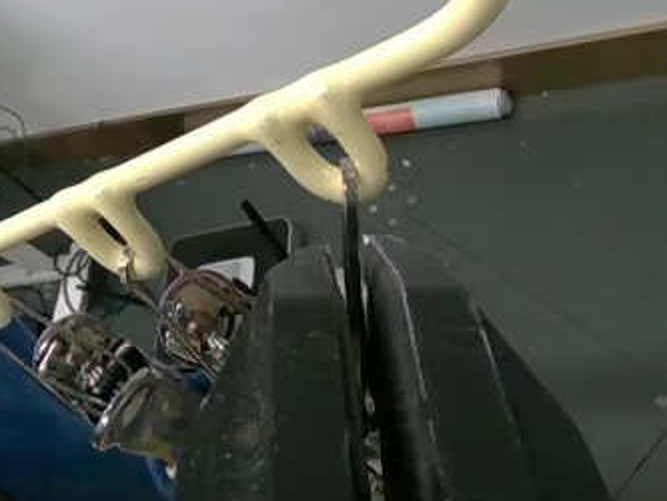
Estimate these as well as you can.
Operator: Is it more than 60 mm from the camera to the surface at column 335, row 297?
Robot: yes
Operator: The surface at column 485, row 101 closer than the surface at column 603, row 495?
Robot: no
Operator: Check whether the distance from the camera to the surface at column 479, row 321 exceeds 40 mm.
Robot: yes
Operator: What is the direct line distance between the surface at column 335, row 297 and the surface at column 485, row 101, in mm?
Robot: 1197
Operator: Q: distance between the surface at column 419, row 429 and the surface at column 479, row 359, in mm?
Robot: 11
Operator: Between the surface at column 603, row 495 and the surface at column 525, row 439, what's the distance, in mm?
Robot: 7
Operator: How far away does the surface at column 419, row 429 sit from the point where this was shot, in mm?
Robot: 66
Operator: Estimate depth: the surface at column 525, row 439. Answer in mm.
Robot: 68
